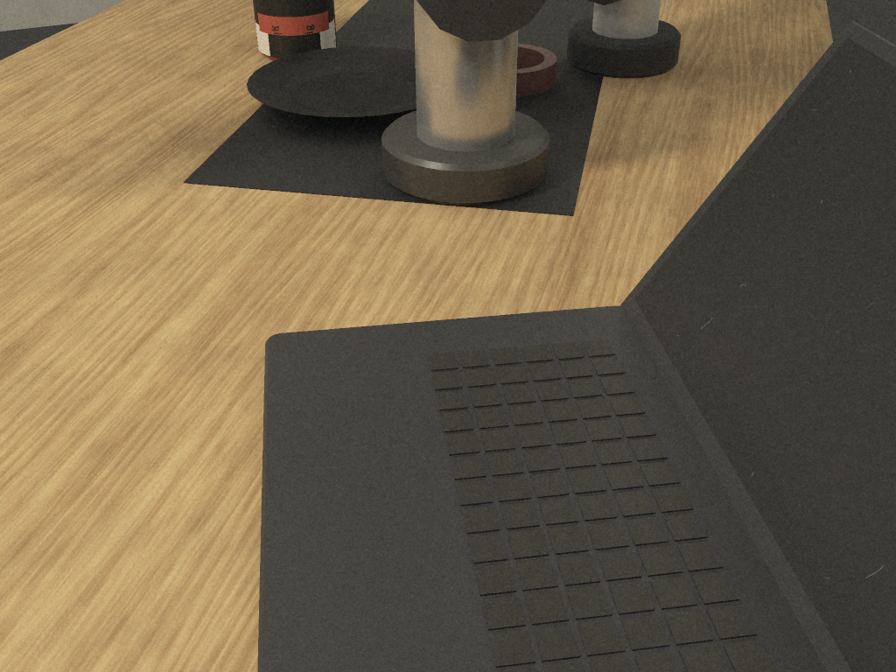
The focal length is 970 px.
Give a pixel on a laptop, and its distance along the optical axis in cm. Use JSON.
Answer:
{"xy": [619, 444], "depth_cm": 51.1}

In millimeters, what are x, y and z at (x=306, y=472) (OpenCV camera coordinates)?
(-72, 70, 495)

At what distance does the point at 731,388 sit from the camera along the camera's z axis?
1.665 ft

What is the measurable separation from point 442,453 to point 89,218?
0.408m

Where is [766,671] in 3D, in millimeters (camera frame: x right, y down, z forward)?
(128, 135, 392)

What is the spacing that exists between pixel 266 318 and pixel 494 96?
0.263 metres

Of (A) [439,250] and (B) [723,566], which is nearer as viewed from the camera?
(B) [723,566]

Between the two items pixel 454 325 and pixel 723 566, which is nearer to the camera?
pixel 723 566

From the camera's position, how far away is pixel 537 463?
49.9 cm

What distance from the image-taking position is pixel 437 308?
2.129 feet

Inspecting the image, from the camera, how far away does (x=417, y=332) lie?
1.976ft

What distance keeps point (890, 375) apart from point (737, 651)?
0.448ft

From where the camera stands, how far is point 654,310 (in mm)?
595

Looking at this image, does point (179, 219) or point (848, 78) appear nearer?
point (848, 78)

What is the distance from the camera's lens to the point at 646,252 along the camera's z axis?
2.335 feet

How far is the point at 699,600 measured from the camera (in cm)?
42.4

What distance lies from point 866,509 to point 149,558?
0.324 meters

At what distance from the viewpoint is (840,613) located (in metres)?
0.398
